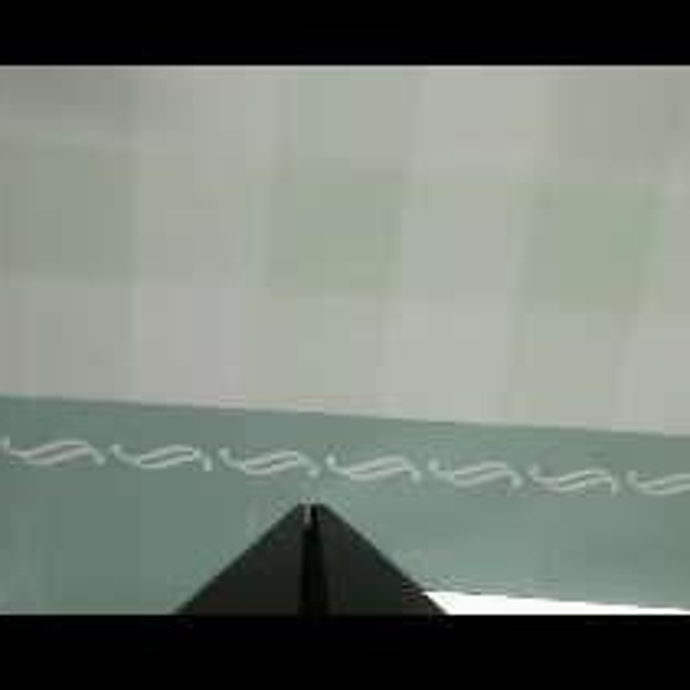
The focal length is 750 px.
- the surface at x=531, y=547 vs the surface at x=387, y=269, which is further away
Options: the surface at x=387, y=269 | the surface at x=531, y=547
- the surface at x=531, y=547
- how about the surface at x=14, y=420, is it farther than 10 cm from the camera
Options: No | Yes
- Yes
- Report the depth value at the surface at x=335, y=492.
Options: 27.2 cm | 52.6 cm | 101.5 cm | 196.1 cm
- 27.2 cm
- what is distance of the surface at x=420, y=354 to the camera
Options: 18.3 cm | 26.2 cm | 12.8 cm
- 26.2 cm
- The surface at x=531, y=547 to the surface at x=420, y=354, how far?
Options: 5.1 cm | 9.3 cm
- 9.3 cm
